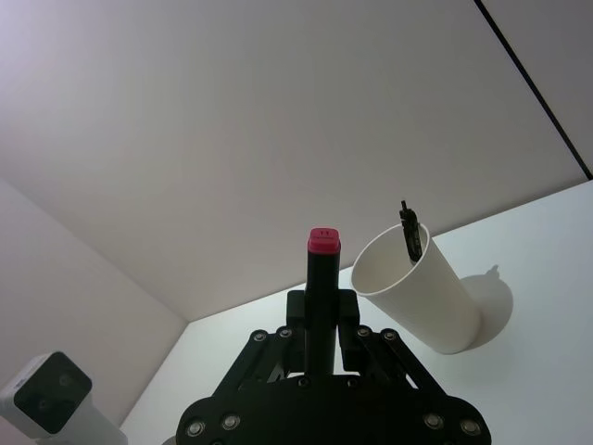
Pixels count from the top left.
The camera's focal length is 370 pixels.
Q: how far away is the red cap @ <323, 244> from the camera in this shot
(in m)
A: 0.149 m from the camera.
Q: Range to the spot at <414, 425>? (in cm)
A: Depth: 10.2 cm.
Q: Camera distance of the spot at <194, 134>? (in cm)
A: Somewhere near 54.5 cm.
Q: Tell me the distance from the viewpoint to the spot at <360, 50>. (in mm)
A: Depth: 380 mm.
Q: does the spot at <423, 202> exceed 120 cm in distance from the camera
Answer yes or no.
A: no
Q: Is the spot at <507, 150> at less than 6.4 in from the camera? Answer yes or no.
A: no
